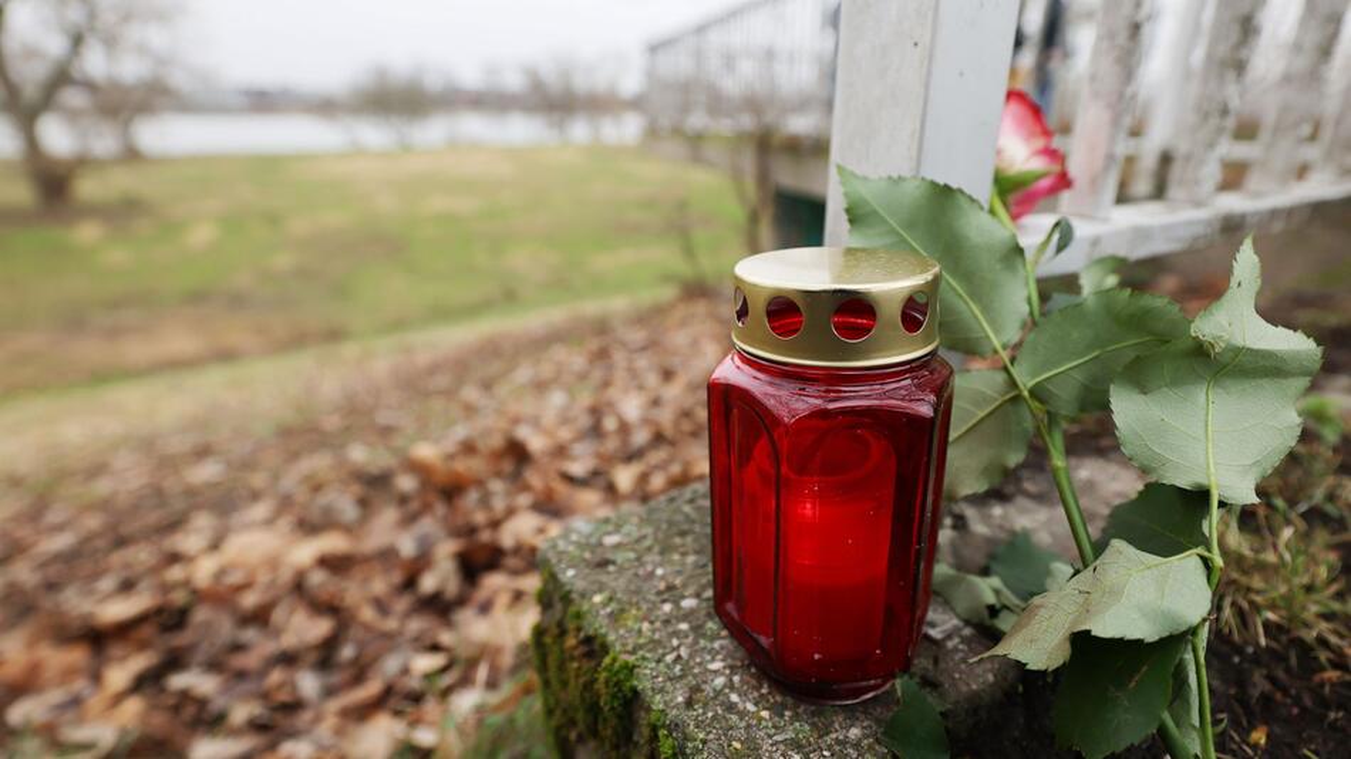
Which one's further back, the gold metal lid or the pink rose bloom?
the pink rose bloom

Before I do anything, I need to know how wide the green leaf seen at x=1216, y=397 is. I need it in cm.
4.6 cm

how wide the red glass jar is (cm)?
6.4 cm

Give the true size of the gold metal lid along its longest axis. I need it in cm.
5.3 cm

